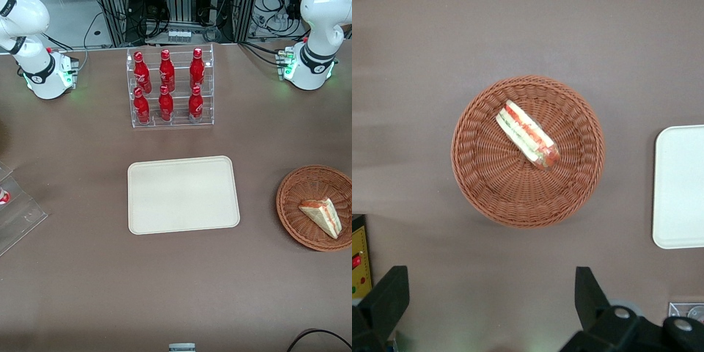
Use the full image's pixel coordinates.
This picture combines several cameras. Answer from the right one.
Tell me whether the jaws would still fall short of the basket at 485,187 once pushed 100 centimeters along their axis.
No
The basket at 485,187 left of the gripper?
Yes
